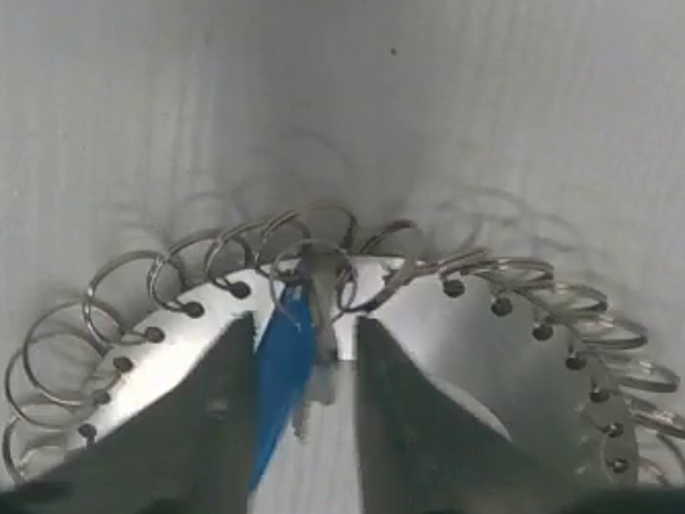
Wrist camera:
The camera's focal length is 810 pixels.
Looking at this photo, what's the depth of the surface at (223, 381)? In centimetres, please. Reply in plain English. Seen from the camera, the surface at (223, 381) lies at a depth of 10.9 centimetres.
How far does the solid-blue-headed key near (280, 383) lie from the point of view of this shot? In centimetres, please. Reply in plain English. The range from the camera to the solid-blue-headed key near (280, 383) is 16.0 centimetres.
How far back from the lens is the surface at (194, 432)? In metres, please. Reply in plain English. Relative to the camera, the surface at (194, 432) sits at a depth of 0.090 metres.
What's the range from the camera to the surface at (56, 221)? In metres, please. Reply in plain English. From where the picture was taken, the surface at (56, 221) is about 0.168 metres away.
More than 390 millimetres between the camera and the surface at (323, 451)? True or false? false
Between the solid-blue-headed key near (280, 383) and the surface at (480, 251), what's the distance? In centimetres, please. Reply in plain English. The straight-line distance between the solid-blue-headed key near (280, 383) and the surface at (480, 251) is 5.0 centimetres.
